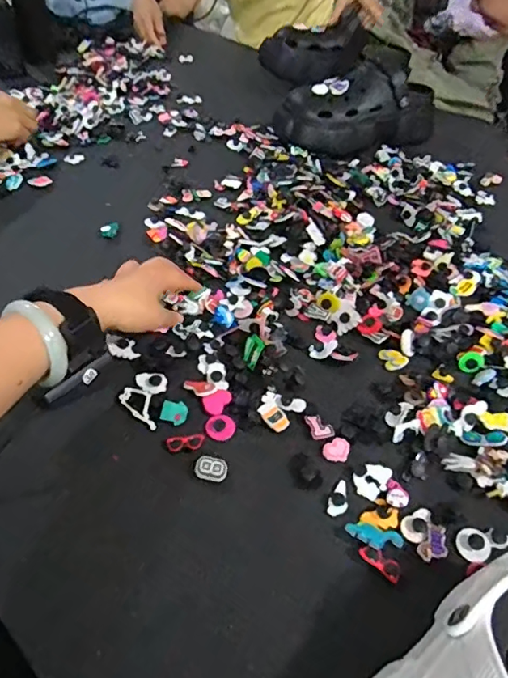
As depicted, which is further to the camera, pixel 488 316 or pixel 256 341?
pixel 488 316

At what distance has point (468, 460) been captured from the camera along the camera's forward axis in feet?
1.396

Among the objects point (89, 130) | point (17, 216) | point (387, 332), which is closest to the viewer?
point (387, 332)

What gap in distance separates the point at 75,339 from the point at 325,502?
23.8 centimetres

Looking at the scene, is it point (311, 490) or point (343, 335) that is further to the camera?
point (343, 335)

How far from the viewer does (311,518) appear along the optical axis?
1.291 feet

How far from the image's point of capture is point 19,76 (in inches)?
38.83

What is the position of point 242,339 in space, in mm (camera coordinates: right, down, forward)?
(-12, 0, 512)

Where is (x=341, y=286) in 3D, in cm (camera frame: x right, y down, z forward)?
(10.0, -6.0, 56.5)

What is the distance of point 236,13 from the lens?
1.344m

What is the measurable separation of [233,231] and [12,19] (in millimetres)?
723

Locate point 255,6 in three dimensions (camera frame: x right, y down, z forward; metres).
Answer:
(0.003, -0.846, 1.262)

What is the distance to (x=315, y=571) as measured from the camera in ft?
1.205

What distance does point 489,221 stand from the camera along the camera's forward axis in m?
0.700

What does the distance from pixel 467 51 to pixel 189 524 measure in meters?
2.686

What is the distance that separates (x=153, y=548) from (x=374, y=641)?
0.564 ft

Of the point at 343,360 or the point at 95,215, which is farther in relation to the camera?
the point at 95,215

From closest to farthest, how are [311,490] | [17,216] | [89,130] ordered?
[311,490]
[17,216]
[89,130]

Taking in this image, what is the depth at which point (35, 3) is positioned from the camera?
97.8cm

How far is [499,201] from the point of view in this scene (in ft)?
2.427

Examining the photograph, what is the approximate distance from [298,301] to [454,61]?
7.832ft

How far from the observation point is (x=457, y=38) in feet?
7.748

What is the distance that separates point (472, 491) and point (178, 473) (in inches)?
9.64
